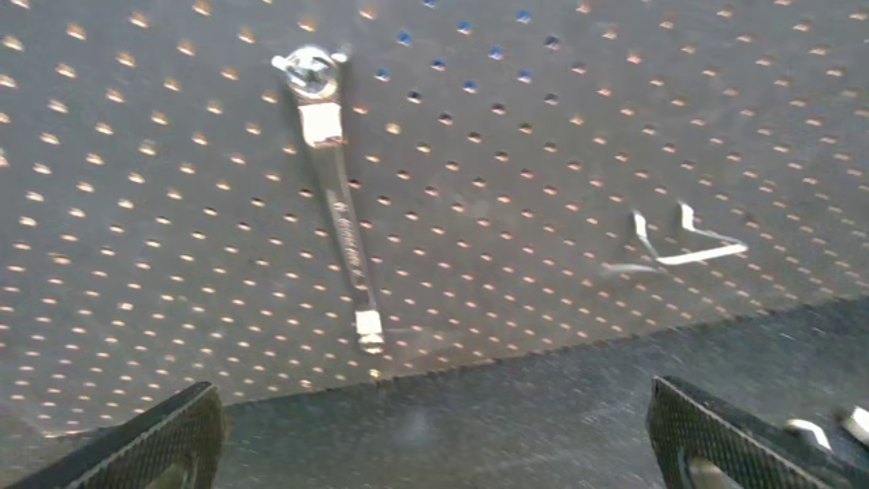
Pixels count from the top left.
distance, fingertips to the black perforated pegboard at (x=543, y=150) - 16.9 cm
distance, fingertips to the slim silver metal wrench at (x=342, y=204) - 15.9 cm
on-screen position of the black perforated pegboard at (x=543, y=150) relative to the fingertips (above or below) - above
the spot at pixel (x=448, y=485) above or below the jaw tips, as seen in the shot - below
